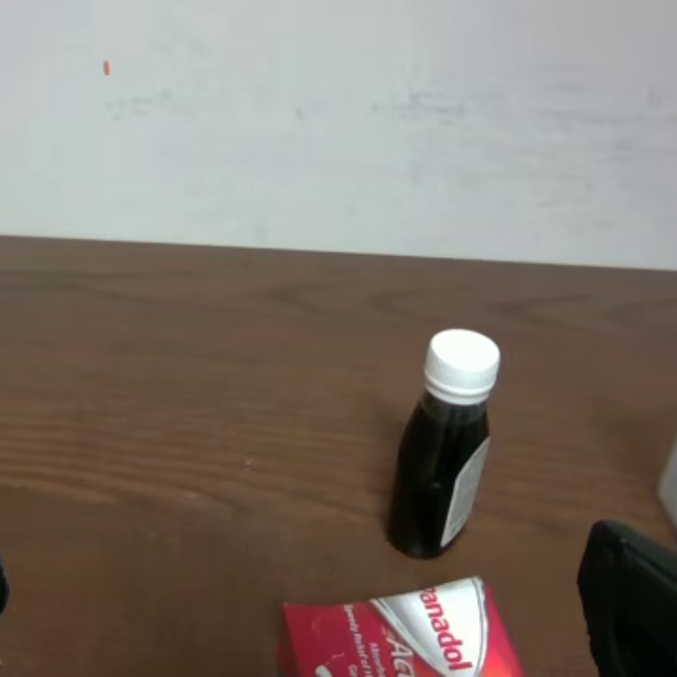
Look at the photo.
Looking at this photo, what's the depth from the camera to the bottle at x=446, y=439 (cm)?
About 26.8 cm.
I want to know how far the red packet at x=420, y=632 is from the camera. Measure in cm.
About 22.9 cm.
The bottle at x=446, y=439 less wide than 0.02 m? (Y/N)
N.
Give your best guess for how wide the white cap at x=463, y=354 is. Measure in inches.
About 1.1 in.
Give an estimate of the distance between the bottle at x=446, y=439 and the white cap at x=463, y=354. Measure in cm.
About 3.9 cm.
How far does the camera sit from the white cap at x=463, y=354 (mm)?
About 256 mm.
